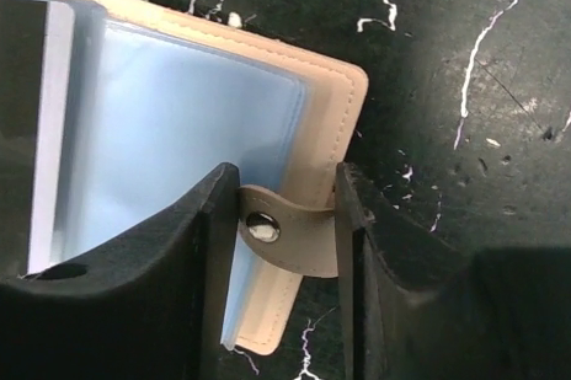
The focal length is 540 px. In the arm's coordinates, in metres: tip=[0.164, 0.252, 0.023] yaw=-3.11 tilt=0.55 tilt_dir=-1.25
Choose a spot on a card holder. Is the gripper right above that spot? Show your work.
Card holder: pixel (182, 58)
Going straight down, the gripper lands at: (288, 166)
Error right in the image ≈ -0.030 m
Error up in the image ≈ 0.031 m
Image right, in the arm's axes = (cos(yaw), sin(yaw)) = (cos(-3.11), sin(-3.11)) = (-1.000, -0.032)
Image up, in the arm's axes = (-sin(yaw), cos(yaw)) = (0.032, -1.000)
Move = error right * image right + error up * image up = -0.030 * (-1.000, -0.032) + 0.031 * (0.032, -1.000) = (0.031, -0.030) m
Goal = tip + move = (0.164, 0.252) + (0.031, -0.030) = (0.195, 0.222) m
Distance to move = sqrt(0.031^2 + (-0.030)^2) = 0.043 m
Lined up (within 0.02 m)? 0.043 >= 0.02, so no
